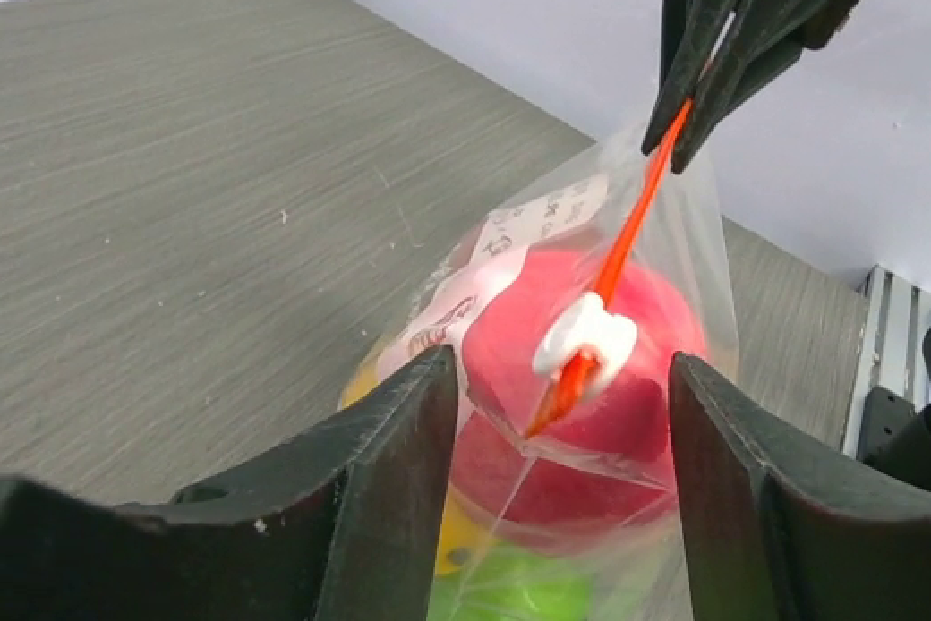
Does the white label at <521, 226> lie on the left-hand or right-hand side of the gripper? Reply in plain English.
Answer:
To grasp the white label at <521, 226>, the jaws have to slide left.
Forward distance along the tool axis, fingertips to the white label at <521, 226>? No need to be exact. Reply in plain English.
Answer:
In the gripper's forward direction, the gap from the tips to the white label at <521, 226> measures 0.08 metres.
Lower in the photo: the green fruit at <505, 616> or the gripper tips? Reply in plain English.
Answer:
The green fruit at <505, 616> is lower in the photo.
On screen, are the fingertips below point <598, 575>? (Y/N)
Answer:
N.
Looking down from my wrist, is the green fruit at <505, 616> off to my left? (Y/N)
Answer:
Y
